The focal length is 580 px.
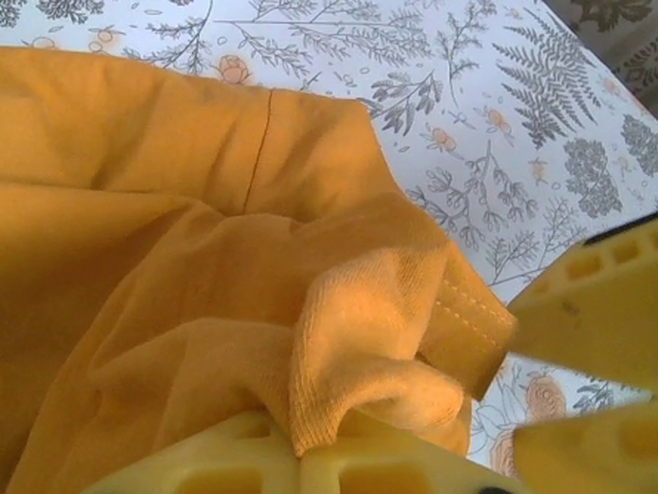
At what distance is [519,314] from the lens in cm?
17.3

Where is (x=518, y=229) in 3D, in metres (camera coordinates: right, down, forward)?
(0.114, -0.011, 0.358)

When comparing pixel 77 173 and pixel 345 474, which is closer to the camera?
pixel 345 474

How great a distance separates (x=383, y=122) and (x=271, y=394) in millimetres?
280

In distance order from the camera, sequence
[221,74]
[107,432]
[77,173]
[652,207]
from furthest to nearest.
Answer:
[652,207]
[221,74]
[77,173]
[107,432]

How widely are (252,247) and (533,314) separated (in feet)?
0.28

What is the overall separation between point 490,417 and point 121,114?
22.4 centimetres

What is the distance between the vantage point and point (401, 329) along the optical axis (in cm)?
9.1

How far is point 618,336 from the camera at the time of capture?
171 mm

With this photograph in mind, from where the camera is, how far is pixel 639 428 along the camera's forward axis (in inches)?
4.67

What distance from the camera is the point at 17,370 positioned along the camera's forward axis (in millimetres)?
175

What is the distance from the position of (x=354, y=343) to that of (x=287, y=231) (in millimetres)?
103

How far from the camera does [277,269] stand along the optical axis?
171 mm

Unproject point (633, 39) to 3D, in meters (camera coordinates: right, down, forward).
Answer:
(0.273, -0.187, 0.525)

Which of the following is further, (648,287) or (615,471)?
(648,287)

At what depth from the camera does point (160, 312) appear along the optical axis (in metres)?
0.17

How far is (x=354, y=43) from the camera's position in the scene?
0.36 m

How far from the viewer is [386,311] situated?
0.294 ft

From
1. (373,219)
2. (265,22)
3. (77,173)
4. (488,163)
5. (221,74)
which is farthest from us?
(488,163)

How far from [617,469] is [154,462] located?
0.286 feet

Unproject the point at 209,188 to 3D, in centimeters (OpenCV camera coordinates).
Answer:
(-4.7, -2.3, 22.0)

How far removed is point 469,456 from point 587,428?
167mm

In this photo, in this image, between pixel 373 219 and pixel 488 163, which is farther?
pixel 488 163
